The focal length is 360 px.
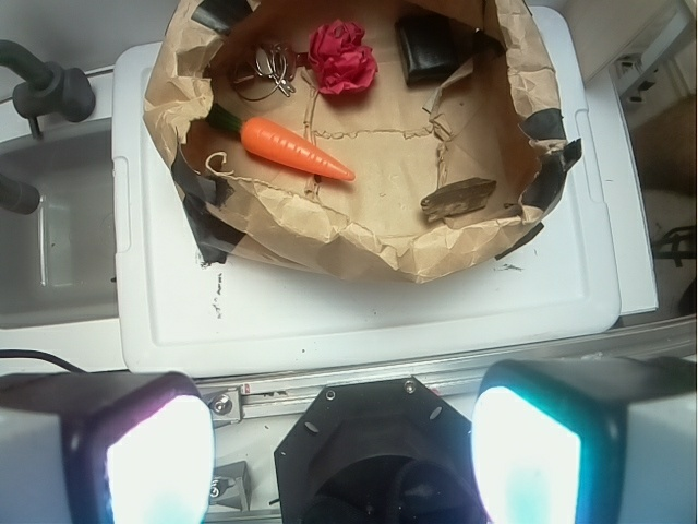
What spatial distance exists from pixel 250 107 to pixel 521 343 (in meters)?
0.29

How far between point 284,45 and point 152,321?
256mm

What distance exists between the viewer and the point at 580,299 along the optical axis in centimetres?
27.8

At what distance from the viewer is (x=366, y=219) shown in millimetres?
292

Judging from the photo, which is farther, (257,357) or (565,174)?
(257,357)

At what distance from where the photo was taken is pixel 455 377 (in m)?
0.28

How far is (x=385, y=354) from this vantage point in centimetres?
28.0

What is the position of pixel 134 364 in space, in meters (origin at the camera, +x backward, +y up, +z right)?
(-0.286, -0.079, -0.161)

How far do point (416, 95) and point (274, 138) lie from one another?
0.422 ft

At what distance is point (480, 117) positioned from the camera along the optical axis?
0.29m

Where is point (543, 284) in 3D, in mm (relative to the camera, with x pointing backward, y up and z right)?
(-280, -14, 169)

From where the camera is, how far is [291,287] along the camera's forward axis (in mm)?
287

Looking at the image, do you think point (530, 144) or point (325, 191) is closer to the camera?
point (530, 144)

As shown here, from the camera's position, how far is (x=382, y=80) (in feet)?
1.00

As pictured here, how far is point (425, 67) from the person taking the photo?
0.943 feet

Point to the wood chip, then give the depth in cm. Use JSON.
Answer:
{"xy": [457, 195], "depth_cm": 27.9}

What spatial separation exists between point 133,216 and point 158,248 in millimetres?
36
